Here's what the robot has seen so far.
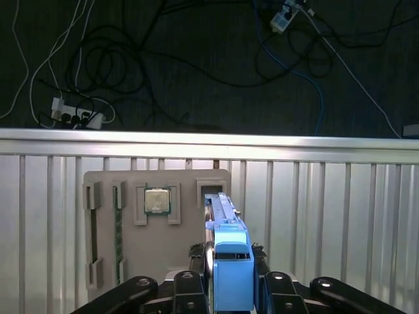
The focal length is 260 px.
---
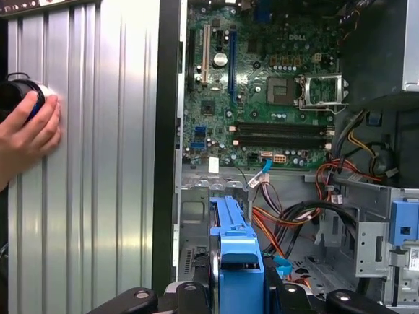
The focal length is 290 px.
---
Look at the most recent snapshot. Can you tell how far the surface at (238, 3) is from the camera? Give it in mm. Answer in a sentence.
The camera is 434 mm from the surface at (238, 3).
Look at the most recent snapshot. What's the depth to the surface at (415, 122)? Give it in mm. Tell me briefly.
413 mm or so.
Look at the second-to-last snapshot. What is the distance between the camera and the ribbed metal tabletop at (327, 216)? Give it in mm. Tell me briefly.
387 mm from the camera.
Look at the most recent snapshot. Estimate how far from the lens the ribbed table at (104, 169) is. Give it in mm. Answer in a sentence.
I'd say 456 mm.
